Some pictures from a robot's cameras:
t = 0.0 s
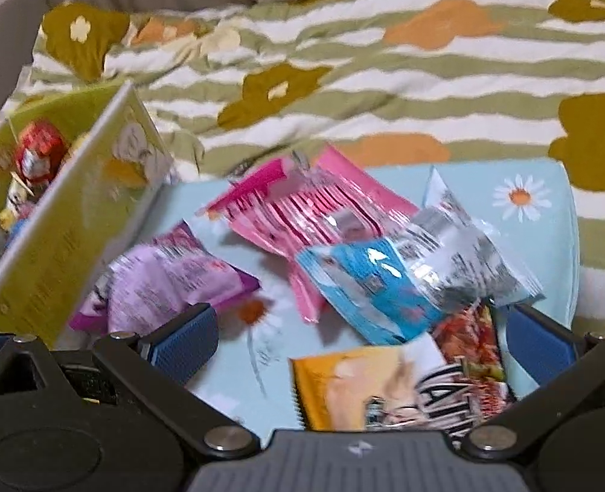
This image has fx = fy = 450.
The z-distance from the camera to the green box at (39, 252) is 33 cm.
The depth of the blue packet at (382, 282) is 26 cm.
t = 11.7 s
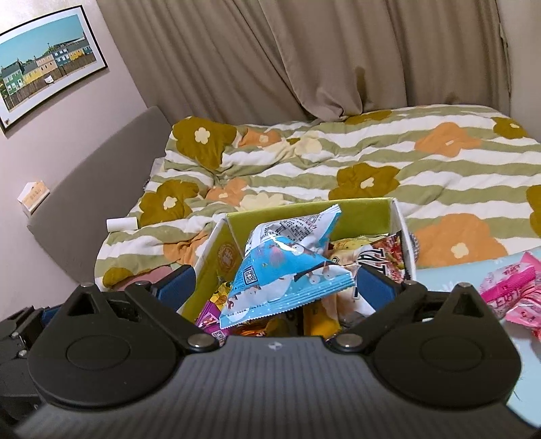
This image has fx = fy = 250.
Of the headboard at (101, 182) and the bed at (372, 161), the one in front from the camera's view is the bed.
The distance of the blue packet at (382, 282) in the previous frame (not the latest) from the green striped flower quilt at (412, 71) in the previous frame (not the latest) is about 69 cm.
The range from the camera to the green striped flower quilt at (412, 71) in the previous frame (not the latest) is 82 cm.
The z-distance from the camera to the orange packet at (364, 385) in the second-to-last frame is 23 cm.
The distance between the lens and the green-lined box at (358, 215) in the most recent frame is 33 cm.
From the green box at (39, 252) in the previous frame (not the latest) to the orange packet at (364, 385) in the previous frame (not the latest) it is 28 cm.
